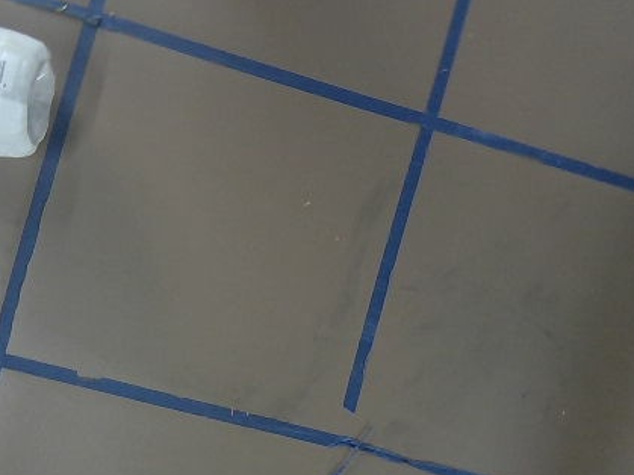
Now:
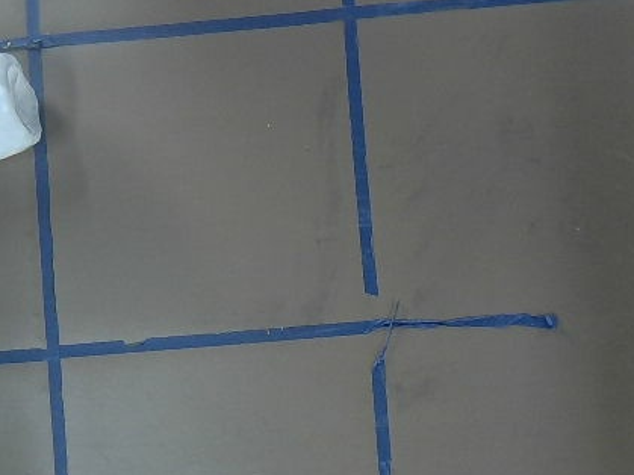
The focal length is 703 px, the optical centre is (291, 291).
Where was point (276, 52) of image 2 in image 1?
[342, 131]
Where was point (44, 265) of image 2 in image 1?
[19, 262]
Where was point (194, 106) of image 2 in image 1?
[239, 154]
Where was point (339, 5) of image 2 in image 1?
[422, 109]
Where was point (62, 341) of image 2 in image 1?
[10, 349]
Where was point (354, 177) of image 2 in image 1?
[374, 287]
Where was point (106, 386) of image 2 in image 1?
[42, 413]
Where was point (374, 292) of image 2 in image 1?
[351, 408]
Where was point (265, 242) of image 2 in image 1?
[262, 321]
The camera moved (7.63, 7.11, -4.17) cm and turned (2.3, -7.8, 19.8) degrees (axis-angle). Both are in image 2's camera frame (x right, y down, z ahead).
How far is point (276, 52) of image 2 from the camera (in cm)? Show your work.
Match in image 1: (342, 131)
Lens distortion: small
Without the rotation = (342, 131) rotated by (-2.3, 7.8, -19.8) degrees = (384, 134)
Shift in x = 384 − 276 = 108 px
Pixels from centre = 384 − 291 = 93 px
Depth = (focal length × move right − pixels from centre × move ahead) / shift = (703 × 7.63 − 93 × (-4.17)) / 108 = (5363.89 − (-387.81)) / 108 = 5751.7 / 108 = 53.3 cm
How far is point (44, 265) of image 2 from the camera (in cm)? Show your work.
Match in image 1: (19, 262)
Lens distortion: small
Without the rotation = (19, 262) rotated by (-2.3, 7.8, -19.8) degrees = (133, 364)
Shift in y = 364 − 265 = 99 px
Pixels from centre = 364 − 291 = 73 px
Depth = (focal length × move down − pixels from centre × move ahead) / shift = (703 × 7.11 − 73 × (-4.17)) / 99 = (4998.33 − (-304.41)) / 99 = 5302.74 / 99 = 53.6 cm
